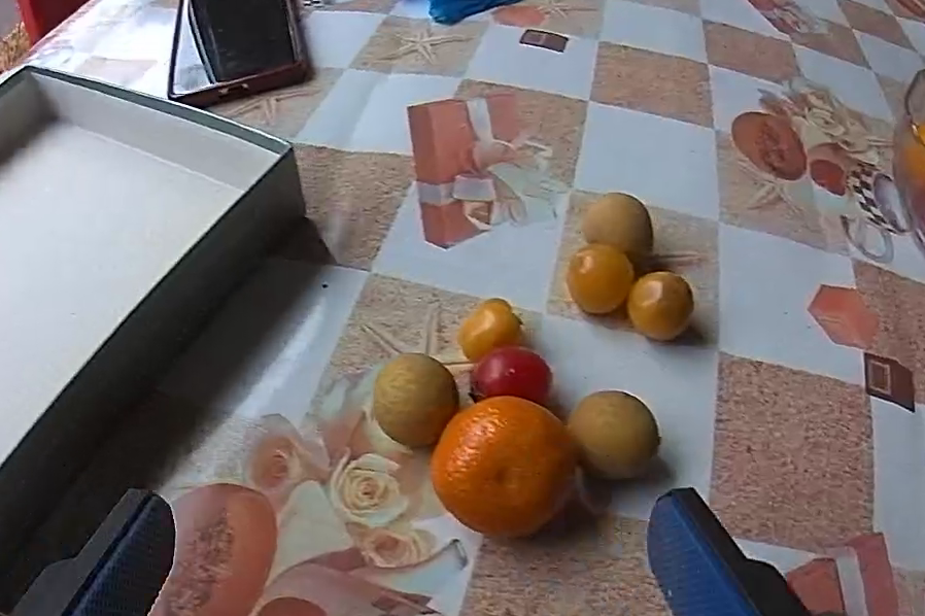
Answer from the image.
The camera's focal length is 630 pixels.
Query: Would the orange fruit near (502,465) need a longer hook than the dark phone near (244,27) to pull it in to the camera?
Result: no
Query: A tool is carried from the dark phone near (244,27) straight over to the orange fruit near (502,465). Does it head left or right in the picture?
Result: right
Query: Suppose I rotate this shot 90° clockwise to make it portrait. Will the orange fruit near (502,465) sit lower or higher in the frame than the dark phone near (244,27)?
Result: lower
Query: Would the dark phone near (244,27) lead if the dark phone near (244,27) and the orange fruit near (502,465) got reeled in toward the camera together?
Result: no
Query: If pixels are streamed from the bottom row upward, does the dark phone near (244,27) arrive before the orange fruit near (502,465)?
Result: no
